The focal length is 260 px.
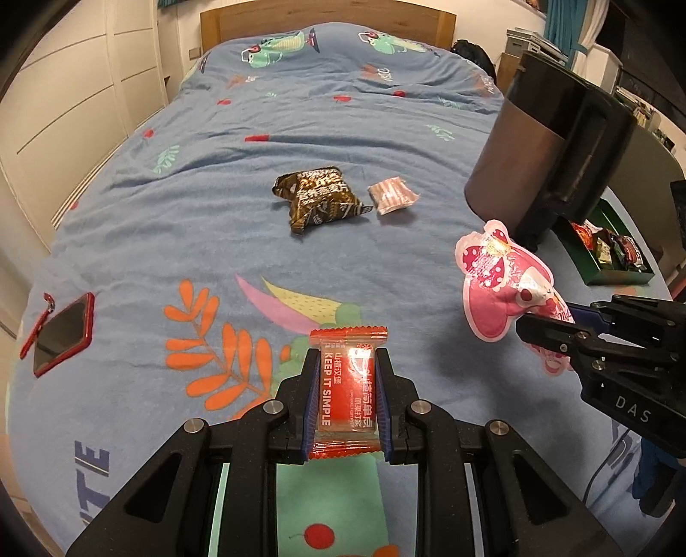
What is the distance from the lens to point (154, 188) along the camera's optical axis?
0.294 metres

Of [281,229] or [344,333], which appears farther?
[281,229]

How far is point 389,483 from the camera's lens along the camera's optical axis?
5.53 inches

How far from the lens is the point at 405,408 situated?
7.5 cm

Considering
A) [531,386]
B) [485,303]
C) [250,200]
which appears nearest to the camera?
[485,303]

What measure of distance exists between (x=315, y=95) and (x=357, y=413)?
69.0cm

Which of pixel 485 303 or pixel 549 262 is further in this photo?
pixel 549 262

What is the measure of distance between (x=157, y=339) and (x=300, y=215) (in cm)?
17.5

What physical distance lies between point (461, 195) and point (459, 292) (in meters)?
0.165

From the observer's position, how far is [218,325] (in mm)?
197

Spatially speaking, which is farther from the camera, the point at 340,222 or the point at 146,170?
the point at 146,170

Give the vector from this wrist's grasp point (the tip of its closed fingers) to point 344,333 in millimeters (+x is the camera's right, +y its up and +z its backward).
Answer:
(0, 16, 16)

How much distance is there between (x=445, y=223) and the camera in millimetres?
275

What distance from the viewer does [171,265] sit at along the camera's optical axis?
0.226m

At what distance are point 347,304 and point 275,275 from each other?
0.069 meters

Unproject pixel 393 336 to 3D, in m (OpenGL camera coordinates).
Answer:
(0.039, -0.037, -0.203)

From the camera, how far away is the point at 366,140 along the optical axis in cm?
36.2

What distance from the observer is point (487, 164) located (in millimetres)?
273

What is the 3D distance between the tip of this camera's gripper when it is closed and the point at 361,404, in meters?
0.034

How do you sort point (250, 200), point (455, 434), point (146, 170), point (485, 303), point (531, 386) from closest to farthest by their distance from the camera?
point (455, 434)
point (485, 303)
point (531, 386)
point (250, 200)
point (146, 170)

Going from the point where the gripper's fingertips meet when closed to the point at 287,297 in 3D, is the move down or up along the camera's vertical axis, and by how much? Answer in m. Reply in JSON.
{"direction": "up", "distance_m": 0.028}

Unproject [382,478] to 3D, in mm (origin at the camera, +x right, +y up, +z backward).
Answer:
(25, -127, -143)

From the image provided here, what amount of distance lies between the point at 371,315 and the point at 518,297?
4.57 inches

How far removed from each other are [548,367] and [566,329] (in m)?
0.034

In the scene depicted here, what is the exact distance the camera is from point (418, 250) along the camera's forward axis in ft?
0.823

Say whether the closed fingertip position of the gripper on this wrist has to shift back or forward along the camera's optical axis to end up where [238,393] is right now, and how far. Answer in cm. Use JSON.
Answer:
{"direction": "forward", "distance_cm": 4.1}

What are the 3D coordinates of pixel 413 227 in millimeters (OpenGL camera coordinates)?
(72, 65, -266)
